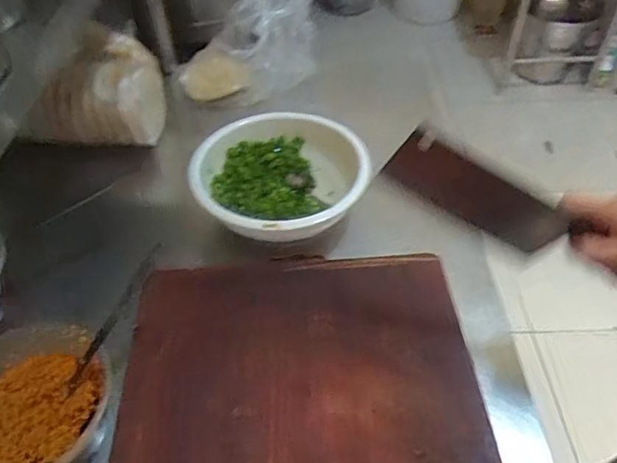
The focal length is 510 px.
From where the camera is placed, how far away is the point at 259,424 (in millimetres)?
520

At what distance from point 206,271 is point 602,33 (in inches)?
83.50

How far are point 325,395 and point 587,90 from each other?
7.095 feet

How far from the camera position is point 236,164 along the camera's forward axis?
76.5 centimetres

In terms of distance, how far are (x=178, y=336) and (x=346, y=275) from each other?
0.709ft

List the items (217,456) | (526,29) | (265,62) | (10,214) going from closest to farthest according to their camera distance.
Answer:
(217,456) → (10,214) → (265,62) → (526,29)

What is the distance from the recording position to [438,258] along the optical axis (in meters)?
0.669

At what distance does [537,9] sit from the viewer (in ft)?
6.953

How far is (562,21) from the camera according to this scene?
2089mm

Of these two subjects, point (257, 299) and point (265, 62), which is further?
point (265, 62)

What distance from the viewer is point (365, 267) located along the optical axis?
0.657 metres

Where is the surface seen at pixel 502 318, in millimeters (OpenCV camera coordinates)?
(232, 104, 611)

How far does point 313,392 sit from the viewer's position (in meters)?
0.545

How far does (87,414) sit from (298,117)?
48.7 cm

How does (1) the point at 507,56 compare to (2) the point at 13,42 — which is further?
(1) the point at 507,56

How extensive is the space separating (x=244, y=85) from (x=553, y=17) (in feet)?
6.043

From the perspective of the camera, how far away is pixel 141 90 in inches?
30.68

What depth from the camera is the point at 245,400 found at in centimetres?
53.8

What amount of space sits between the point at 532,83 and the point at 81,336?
2.197 m

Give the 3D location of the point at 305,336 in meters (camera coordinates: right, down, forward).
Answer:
(-0.004, 0.121, 0.592)

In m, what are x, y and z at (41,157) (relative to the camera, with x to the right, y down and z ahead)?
(-0.403, -0.111, 0.768)

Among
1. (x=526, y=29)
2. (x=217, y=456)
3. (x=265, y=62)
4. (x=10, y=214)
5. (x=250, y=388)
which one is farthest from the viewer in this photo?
(x=526, y=29)

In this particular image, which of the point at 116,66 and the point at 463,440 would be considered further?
the point at 116,66
